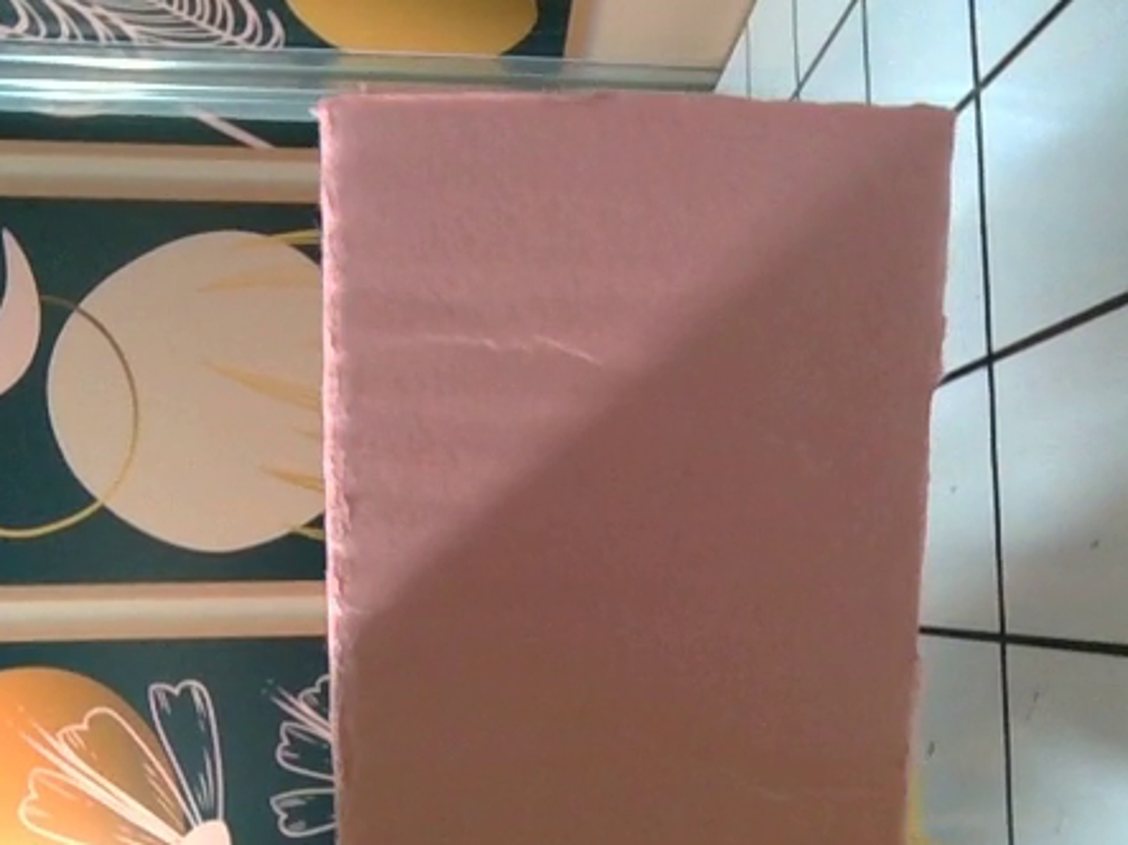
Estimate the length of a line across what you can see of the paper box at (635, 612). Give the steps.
Actual span ≈ 4.1 cm
Edges: (332, 612), (917, 612)
Span in the image = 917 - 332 = 585 px
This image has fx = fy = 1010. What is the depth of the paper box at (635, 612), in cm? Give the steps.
Depth = focal length × actual span / span in the image = 1010 × 4.1 / 585 = 7.1 cm
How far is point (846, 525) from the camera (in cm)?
7.0
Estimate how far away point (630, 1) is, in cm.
72.3
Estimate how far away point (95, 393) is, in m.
0.786
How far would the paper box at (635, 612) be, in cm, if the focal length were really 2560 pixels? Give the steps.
Depth = focal length × actual span / span in the image = 2560 × 4.1 / 585 = 17.9 cm
